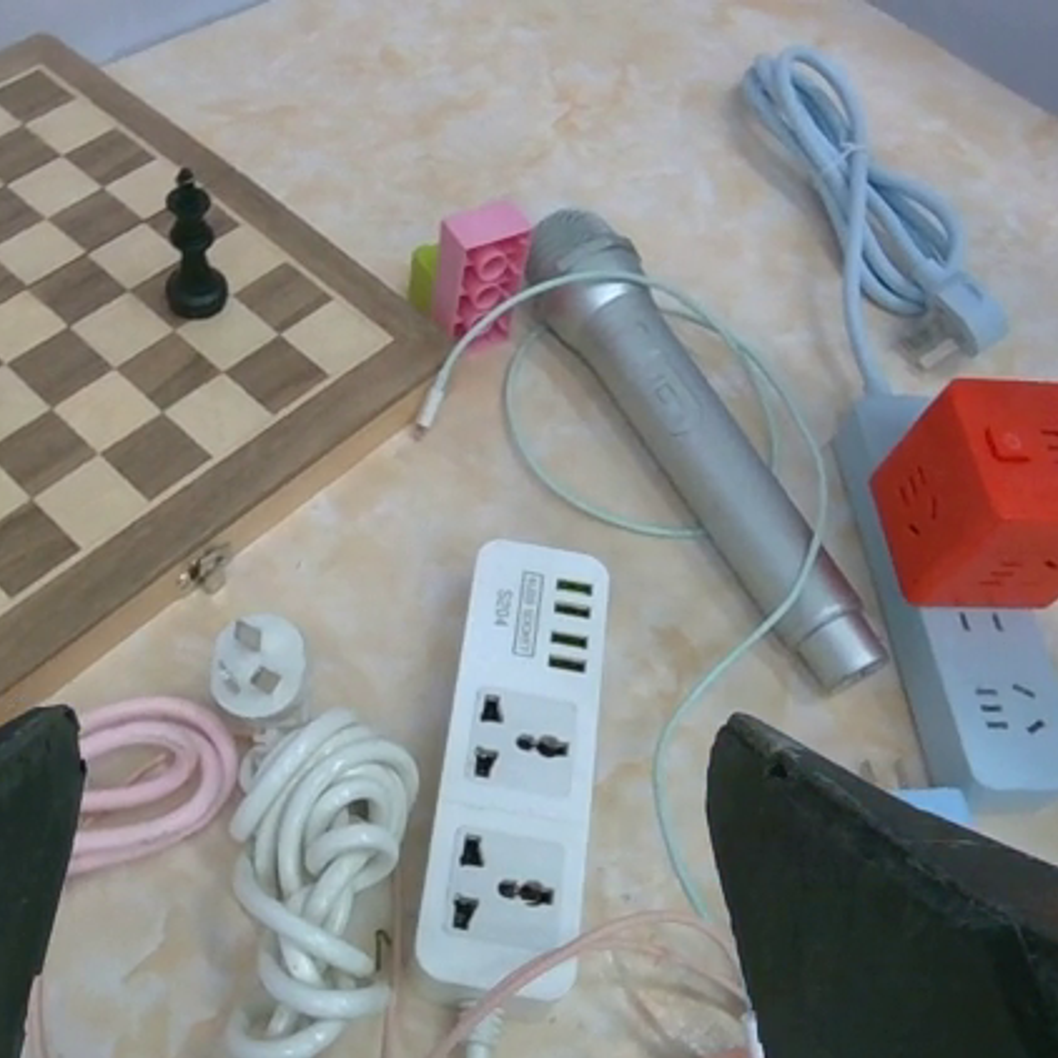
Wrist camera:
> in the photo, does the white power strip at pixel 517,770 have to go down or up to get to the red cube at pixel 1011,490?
up
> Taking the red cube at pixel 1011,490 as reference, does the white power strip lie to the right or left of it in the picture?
left
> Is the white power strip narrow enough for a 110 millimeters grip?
yes
